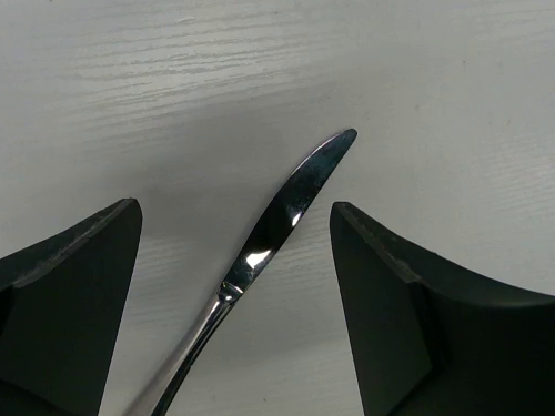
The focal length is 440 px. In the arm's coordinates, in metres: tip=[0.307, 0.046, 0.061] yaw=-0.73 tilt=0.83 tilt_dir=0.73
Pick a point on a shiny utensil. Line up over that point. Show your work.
Shiny utensil: pixel (285, 210)
Going straight down, the gripper lands at: (227, 193)
Offset right in the picture: about 0.026 m
Offset up in the picture: about -0.008 m
Picture right, in the arm's axes = (cos(yaw), sin(yaw)) = (cos(-0.73), sin(-0.73)) = (0.745, -0.667)
Picture up, in the arm's axes = (-sin(yaw), cos(yaw)) = (0.667, 0.745)
Move = offset right * picture right + offset up * picture up = 0.026 * (0.745, -0.667) + (-0.008) * (0.667, 0.745) = (0.014, -0.023) m
Target = tip + move = (0.307, 0.046) + (0.014, -0.023) = (0.321, 0.023) m
Distance to move = sqrt(0.014^2 + (-0.023)^2) = 0.027 m
Already lined up (within 0.02 m)? 0.027 >= 0.02, so no
